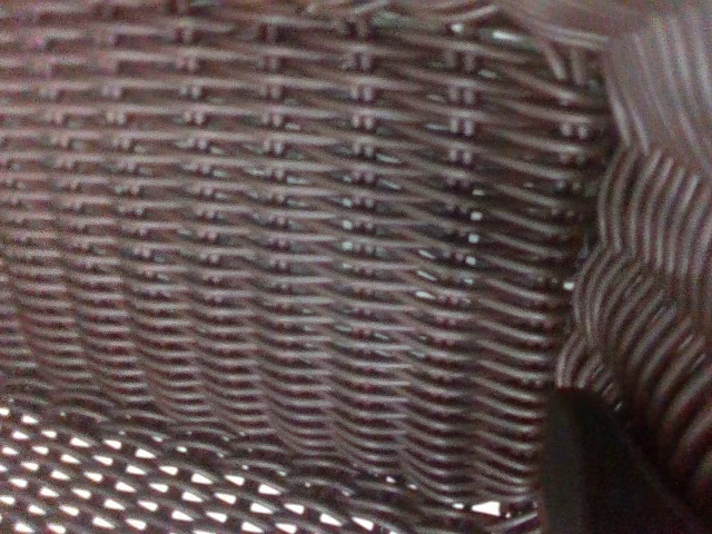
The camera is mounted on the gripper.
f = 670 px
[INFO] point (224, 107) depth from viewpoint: 177 mm
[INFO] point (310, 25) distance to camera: 160 mm
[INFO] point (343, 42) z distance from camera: 159 mm
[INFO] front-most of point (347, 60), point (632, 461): point (632, 461)
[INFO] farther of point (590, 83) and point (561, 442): point (590, 83)
